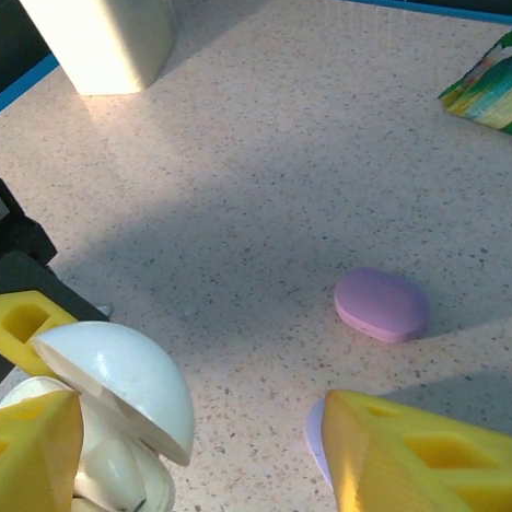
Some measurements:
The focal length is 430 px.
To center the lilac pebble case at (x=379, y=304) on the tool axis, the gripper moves 0.12 meters to the right and 0.08 meters down.
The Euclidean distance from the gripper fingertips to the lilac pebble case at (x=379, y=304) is 0.22 meters.
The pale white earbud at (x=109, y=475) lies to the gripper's left.
